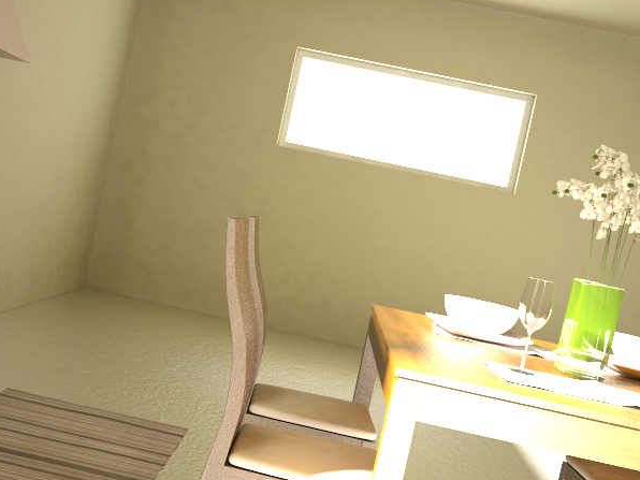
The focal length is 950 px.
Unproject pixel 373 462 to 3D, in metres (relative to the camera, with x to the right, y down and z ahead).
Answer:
(0.14, 0.57, 2.44)

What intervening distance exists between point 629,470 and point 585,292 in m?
0.79

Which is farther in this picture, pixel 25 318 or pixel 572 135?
pixel 572 135

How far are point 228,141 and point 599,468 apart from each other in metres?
5.55

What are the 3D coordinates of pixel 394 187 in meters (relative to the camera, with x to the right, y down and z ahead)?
(0.62, -0.44, 8.03)

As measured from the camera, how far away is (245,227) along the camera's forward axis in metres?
2.48

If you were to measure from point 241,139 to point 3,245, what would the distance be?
2704 millimetres

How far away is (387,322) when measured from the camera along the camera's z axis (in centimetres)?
288

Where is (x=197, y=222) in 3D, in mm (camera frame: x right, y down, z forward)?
(-1047, -146, 8064)

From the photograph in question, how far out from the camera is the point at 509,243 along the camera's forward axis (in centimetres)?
803

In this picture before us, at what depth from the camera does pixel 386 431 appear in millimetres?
2016

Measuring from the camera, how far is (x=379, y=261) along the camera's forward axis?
8045 mm

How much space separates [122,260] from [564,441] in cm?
647

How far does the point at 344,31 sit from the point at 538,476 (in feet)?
14.5

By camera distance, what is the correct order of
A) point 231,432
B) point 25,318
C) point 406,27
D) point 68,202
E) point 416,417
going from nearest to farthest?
point 416,417 → point 231,432 → point 25,318 → point 68,202 → point 406,27

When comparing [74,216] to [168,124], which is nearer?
[74,216]

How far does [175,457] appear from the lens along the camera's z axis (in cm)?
374

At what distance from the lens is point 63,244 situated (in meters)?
7.17

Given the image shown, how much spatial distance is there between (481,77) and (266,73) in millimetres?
1787

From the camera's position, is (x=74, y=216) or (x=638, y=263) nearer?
(x=74, y=216)

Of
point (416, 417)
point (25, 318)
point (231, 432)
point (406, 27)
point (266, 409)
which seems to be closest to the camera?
point (416, 417)

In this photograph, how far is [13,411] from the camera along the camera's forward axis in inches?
152

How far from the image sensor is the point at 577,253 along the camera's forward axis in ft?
26.3
